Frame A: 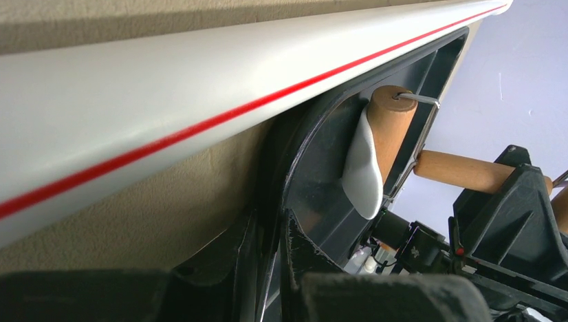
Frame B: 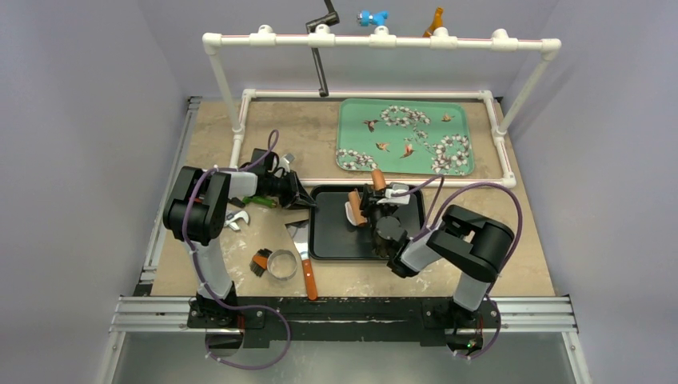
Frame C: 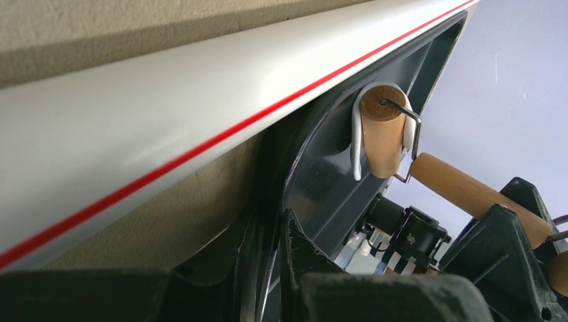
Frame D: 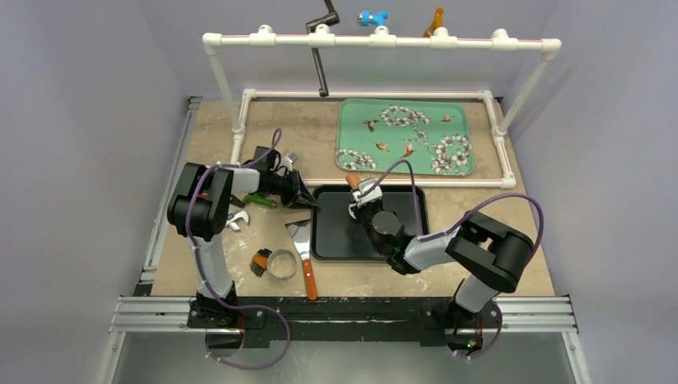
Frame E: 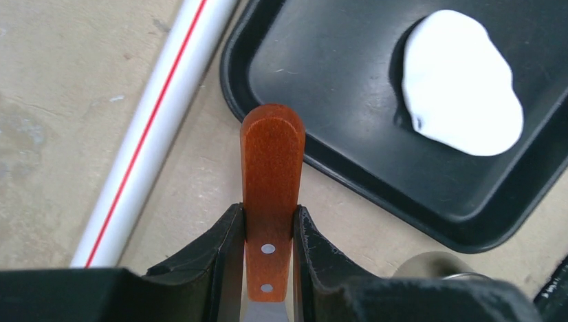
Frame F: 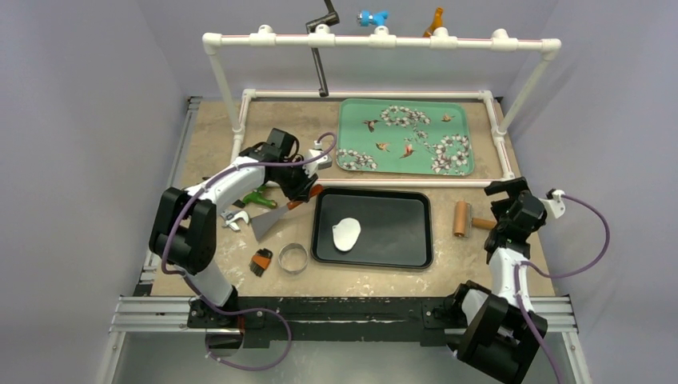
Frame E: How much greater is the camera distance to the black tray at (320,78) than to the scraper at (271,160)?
0.078 metres

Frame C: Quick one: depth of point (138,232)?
0.093 metres

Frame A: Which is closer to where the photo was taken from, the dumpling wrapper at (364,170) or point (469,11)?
The dumpling wrapper at (364,170)

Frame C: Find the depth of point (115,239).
0.087 metres

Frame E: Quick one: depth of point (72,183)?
0.195 metres

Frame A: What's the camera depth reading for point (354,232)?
0.358 metres

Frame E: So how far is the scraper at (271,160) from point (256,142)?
0.010 metres

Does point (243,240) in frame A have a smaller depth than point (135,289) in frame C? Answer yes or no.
No

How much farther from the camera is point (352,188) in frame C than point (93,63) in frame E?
0.133 metres

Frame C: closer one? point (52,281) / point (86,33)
Point (52,281)

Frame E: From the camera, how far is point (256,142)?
0.114 metres

